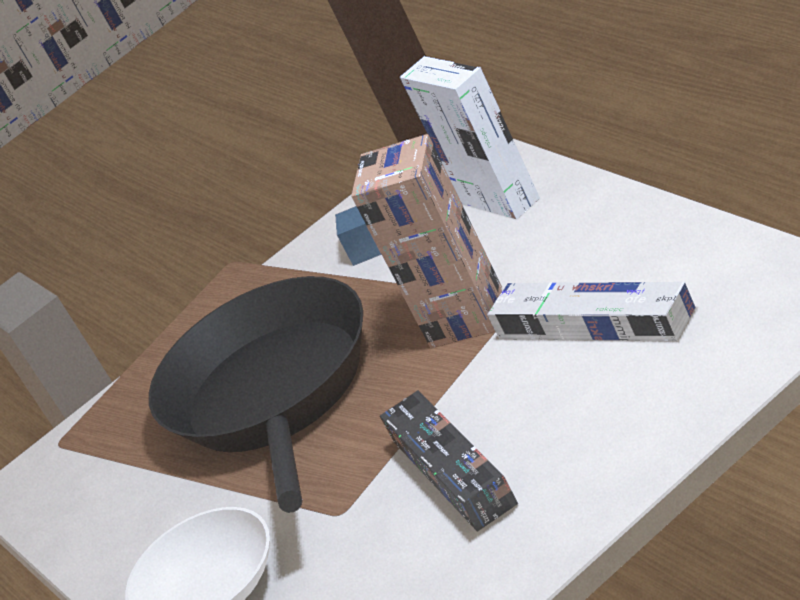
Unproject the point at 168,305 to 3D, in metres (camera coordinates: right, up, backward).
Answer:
(-0.461, -0.011, -4.029)

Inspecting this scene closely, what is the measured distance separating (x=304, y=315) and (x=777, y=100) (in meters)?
1.810

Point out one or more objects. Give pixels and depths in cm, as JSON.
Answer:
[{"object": "box", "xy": [592, 311], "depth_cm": 188.0}]

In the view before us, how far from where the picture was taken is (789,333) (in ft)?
5.877

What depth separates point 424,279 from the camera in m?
1.947

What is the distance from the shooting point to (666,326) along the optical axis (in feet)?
6.037

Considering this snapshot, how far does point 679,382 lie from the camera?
1801mm

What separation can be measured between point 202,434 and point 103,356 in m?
2.052

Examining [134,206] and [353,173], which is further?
[134,206]

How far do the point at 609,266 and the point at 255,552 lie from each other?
0.451m

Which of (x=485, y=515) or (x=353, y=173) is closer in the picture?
(x=485, y=515)

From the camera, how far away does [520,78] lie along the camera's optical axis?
4165 mm

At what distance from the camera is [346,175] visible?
414.6 cm

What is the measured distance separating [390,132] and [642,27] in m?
0.562

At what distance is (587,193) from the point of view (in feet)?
6.903

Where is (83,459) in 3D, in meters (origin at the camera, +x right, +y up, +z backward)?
(-0.329, -0.166, -2.101)

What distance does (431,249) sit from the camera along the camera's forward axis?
192.4cm

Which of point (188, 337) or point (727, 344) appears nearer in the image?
point (727, 344)
